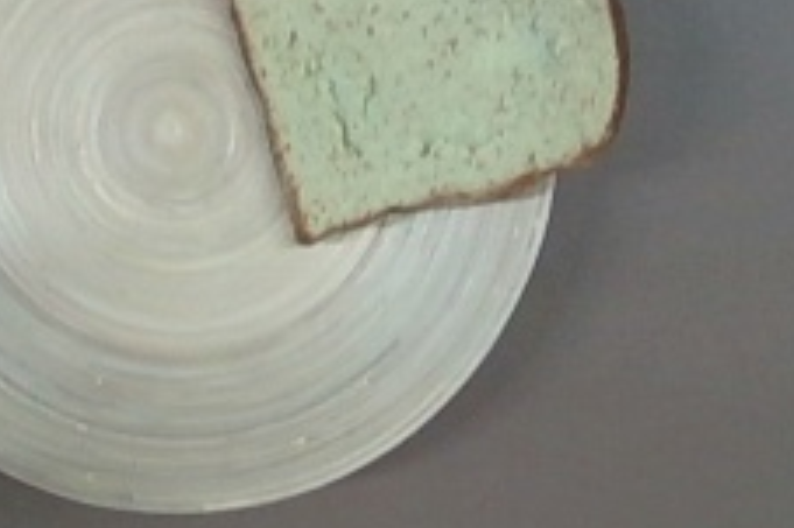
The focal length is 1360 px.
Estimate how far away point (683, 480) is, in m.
0.574
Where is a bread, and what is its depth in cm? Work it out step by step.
Location: (435, 61)
Edges: (259, 109), (620, 12)
Size in pixels = sqrt((620 - 259)^2 + (109 - 12)^2) = 374 px
Actual size: about 14.2 cm
Distance = focal length * actual size / size in pixels = 1360 * 14.2 / 374 = 51.6 cm
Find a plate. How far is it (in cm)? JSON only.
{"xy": [68, 131], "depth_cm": 55.5}
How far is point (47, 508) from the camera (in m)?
0.592
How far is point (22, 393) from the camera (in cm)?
55.4
